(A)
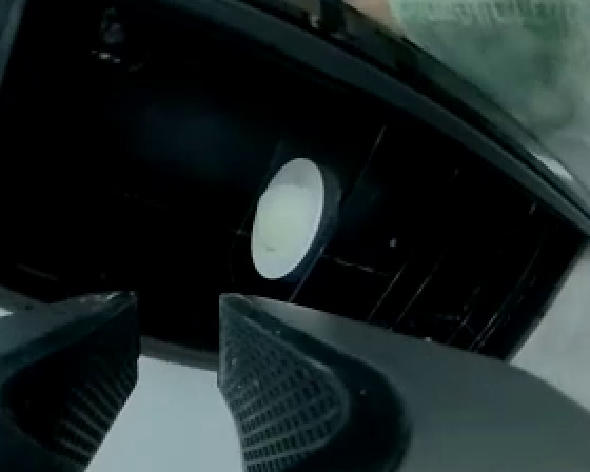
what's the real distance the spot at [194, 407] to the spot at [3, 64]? 30.4 inches.
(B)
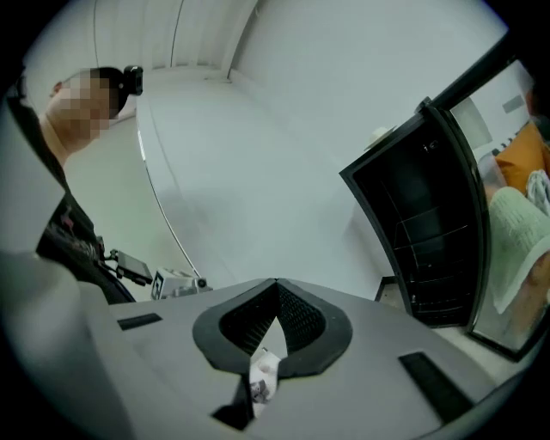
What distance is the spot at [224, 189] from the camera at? 24.1 inches.
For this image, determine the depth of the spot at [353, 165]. 15.5 inches.
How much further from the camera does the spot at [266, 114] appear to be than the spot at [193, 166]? 15.5 inches.
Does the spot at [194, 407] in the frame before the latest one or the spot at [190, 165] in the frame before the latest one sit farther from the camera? The spot at [194, 407] in the frame before the latest one.
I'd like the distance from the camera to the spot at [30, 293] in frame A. 11.0 inches.
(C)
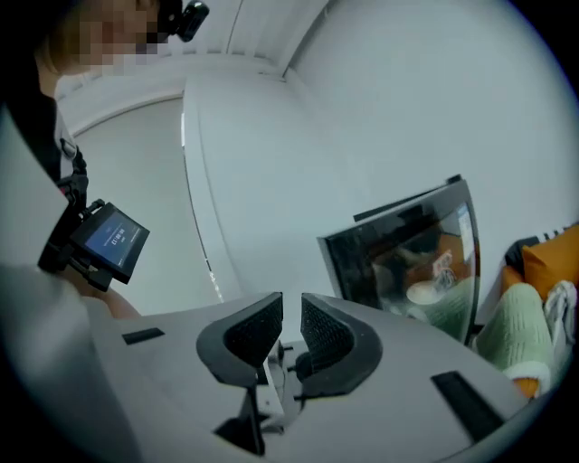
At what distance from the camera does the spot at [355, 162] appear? 34.6 inches.
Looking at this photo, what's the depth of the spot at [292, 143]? 35.1 inches.
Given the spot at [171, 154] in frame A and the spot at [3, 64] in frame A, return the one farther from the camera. The spot at [171, 154] in frame A.
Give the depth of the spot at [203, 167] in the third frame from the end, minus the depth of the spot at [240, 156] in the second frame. -9.6 inches.
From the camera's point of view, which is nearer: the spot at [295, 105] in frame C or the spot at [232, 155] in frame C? The spot at [232, 155] in frame C.
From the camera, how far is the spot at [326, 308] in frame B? 2.4 inches.
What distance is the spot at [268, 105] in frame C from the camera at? 35.3 inches.
